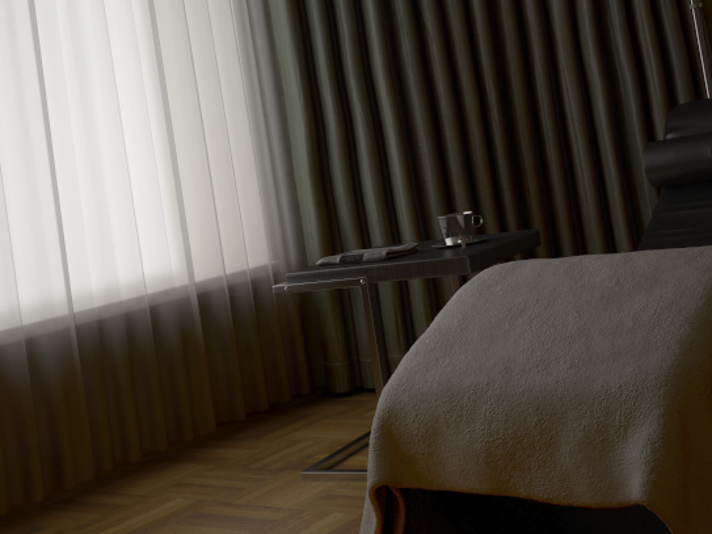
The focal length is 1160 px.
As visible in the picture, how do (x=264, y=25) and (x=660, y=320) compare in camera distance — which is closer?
(x=660, y=320)

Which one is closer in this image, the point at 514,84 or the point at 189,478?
the point at 189,478

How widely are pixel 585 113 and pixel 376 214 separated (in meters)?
0.84

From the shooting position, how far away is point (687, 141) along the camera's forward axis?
3.17m

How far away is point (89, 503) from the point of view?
316cm

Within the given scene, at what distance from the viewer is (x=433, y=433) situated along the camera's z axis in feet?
7.03

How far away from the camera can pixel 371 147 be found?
3905 millimetres

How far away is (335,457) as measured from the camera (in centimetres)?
317

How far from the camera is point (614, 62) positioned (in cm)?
406

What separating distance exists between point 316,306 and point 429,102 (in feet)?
2.60

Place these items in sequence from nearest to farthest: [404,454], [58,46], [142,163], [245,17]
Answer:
[404,454] → [58,46] → [142,163] → [245,17]

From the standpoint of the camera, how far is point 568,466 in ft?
6.46

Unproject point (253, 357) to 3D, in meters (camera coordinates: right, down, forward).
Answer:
(-0.33, 0.28, 3.77)

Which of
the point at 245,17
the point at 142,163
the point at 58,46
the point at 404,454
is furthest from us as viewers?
the point at 245,17

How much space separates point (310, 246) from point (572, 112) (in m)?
1.03

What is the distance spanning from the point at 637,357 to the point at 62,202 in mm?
1834

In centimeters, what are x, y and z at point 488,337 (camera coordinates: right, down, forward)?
(25, 13, 223)

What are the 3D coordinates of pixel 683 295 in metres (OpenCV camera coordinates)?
(0.58, 0.05, 2.09)

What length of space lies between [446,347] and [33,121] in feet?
4.85

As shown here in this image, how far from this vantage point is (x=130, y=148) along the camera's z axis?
3.45 metres

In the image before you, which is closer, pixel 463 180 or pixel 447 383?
pixel 447 383

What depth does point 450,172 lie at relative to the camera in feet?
13.0

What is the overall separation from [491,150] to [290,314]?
90 centimetres
